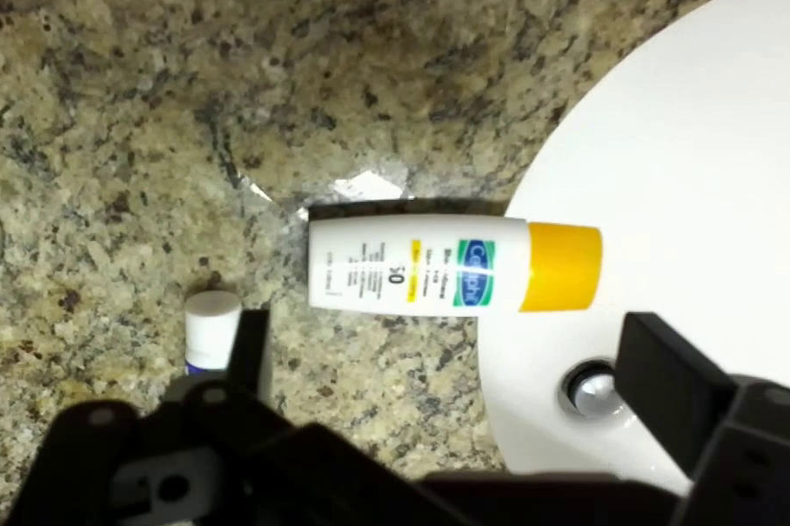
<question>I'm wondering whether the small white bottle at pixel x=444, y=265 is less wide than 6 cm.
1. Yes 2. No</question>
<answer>1. Yes</answer>
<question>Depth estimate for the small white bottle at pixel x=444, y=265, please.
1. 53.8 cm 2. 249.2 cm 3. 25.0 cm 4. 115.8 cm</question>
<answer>3. 25.0 cm</answer>
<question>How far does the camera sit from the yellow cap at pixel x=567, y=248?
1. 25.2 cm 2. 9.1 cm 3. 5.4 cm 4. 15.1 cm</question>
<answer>1. 25.2 cm</answer>
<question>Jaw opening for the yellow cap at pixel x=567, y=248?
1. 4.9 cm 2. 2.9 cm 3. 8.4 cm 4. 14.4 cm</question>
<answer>2. 2.9 cm</answer>
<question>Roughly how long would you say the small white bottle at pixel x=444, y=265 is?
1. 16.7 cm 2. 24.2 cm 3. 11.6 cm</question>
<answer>3. 11.6 cm</answer>
